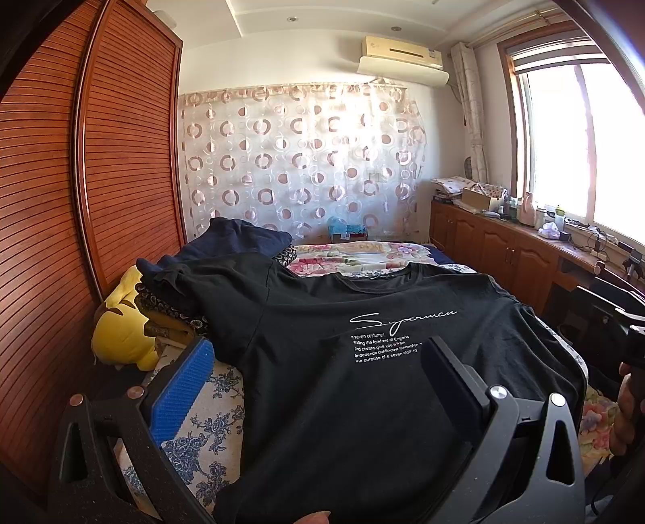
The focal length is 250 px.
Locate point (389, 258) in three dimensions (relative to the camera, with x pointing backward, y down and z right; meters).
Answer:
(-1.374, -0.063, 0.411)

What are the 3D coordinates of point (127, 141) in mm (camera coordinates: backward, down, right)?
(-659, -506, -754)

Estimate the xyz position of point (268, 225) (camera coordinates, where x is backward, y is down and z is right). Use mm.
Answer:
(-2217, -407, -453)

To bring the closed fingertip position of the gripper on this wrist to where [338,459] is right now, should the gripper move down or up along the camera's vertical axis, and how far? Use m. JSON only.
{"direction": "down", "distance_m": 0.139}

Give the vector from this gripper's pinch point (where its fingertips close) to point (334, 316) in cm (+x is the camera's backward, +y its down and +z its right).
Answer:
(-26.2, 4.1, 2.7)

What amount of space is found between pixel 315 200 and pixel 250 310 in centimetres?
195.7

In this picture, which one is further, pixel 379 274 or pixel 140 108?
pixel 140 108

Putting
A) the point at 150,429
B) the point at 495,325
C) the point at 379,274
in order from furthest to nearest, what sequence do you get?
1. the point at 379,274
2. the point at 495,325
3. the point at 150,429

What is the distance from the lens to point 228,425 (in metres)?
0.21

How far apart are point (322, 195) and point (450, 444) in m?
2.15

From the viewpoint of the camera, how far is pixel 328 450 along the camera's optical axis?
0.609ft

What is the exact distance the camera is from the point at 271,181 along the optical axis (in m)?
2.07

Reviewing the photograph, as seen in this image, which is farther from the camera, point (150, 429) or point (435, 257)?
point (435, 257)

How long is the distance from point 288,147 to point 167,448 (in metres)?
2.20

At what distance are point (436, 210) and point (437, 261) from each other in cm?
107.6

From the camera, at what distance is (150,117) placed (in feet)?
2.55

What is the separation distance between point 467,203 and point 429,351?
208.5 centimetres

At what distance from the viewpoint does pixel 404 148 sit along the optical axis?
1995 millimetres

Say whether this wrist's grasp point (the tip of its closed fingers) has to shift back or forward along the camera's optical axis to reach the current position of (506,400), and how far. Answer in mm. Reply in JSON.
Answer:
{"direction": "back", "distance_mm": 77}

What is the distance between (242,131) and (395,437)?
7.589ft

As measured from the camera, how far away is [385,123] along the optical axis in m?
1.91

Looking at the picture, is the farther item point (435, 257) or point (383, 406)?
point (435, 257)

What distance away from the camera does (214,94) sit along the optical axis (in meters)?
1.72

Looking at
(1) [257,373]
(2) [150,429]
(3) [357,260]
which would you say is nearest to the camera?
(2) [150,429]

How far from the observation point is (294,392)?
25.5 cm

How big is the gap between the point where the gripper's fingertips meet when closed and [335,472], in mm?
148

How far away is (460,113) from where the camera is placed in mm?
1863
